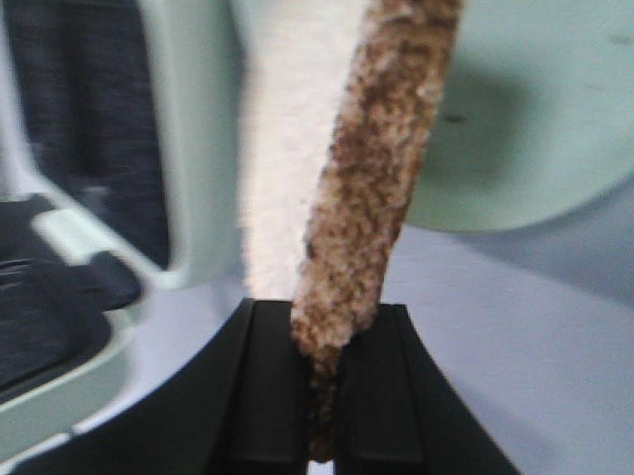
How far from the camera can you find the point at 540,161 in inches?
6.49

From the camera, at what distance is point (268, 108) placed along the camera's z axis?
0.157 metres

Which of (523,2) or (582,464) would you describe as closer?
(523,2)

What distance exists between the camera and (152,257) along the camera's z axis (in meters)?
0.280

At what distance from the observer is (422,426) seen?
78mm

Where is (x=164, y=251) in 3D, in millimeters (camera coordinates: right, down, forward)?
(-74, 7, 267)

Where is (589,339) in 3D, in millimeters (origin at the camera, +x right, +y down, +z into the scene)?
(86, 32, 174)

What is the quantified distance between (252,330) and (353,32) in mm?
74

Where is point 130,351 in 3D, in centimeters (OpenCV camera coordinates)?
(-8.8, 5.4, 26.0)

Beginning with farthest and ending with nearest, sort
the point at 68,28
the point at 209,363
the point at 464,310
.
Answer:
1. the point at 68,28
2. the point at 464,310
3. the point at 209,363

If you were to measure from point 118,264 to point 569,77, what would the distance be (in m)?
0.242

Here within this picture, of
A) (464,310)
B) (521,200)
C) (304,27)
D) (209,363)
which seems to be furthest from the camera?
(464,310)

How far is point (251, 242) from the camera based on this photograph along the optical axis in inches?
6.70

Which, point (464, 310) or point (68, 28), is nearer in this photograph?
point (464, 310)

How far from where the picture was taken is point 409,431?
0.078 meters

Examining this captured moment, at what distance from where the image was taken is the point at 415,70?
8.2cm

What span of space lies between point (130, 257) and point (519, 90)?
0.220 meters

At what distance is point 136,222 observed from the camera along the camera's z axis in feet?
0.947

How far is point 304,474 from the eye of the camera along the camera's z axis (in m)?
0.076

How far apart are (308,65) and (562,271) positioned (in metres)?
0.104

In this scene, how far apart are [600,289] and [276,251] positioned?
0.327 feet

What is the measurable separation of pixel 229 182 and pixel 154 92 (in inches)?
2.04

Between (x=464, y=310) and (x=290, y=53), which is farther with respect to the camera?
(x=464, y=310)
